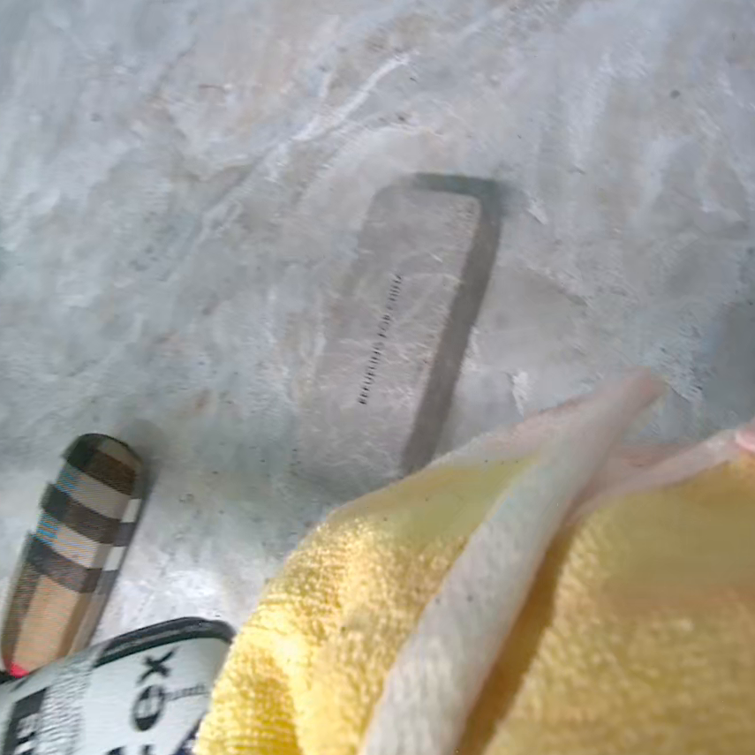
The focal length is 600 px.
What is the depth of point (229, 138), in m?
0.431
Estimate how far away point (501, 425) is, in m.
0.314
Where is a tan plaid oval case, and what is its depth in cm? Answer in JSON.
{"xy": [94, 499], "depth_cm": 38.6}
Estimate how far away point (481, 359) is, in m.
0.324
